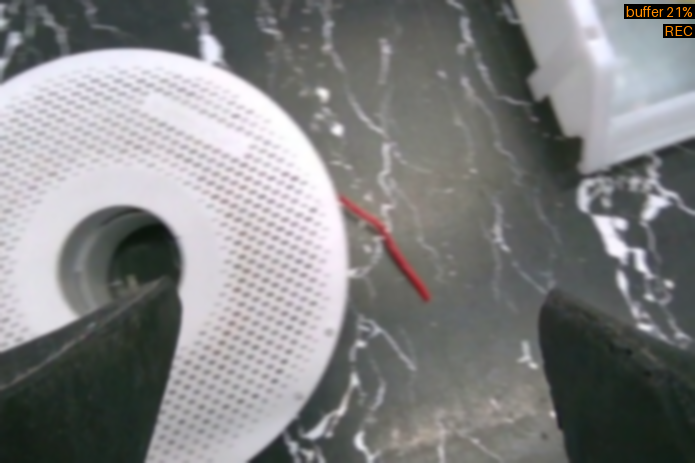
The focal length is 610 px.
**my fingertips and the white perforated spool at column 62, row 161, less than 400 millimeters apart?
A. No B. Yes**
B

